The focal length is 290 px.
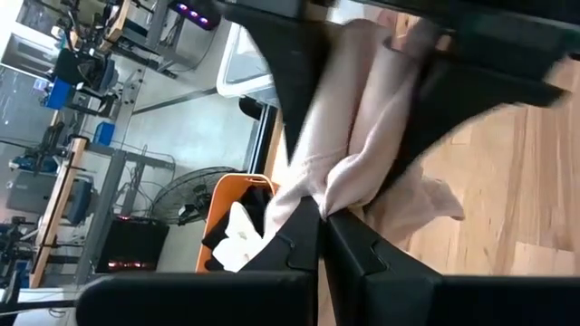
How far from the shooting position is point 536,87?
0.223 feet

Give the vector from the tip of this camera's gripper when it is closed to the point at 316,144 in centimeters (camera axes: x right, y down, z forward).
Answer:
(-0.2, -2.6, -1.4)

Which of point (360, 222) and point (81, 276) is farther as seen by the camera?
point (81, 276)

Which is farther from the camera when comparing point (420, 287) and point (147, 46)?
point (147, 46)

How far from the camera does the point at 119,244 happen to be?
2469 millimetres

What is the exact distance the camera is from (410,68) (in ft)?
0.28

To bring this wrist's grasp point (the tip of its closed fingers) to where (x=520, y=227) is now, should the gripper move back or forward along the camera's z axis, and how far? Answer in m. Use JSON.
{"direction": "forward", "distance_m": 0.135}

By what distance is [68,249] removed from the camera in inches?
108.93

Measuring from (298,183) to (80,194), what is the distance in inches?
155.33

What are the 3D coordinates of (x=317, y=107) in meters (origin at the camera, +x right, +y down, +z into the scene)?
(0.009, -0.019, 0.099)

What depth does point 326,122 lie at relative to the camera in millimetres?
96

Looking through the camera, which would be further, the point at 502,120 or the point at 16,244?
the point at 16,244

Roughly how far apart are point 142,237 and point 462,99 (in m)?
2.92

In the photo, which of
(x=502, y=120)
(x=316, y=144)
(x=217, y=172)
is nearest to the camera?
(x=316, y=144)

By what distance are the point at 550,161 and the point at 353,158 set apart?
9.82 inches

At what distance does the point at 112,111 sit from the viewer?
5020 millimetres

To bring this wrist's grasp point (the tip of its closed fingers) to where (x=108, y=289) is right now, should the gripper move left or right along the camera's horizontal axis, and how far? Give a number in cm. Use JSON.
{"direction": "left", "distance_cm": 3.2}

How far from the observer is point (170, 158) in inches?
124.00

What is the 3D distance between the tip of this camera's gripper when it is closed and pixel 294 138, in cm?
3.1

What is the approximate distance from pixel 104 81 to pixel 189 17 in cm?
233.7

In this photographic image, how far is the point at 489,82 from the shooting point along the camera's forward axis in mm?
71

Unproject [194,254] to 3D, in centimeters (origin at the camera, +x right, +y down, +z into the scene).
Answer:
(-76.2, 69.8, 227.9)

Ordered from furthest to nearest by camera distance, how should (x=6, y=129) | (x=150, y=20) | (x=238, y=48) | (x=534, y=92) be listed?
(x=6, y=129) → (x=150, y=20) → (x=238, y=48) → (x=534, y=92)

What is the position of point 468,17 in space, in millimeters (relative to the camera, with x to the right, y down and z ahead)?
(45, -38, 75)

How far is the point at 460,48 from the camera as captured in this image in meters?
0.08

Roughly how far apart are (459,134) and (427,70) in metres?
0.25

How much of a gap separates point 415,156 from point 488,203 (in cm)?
22.3
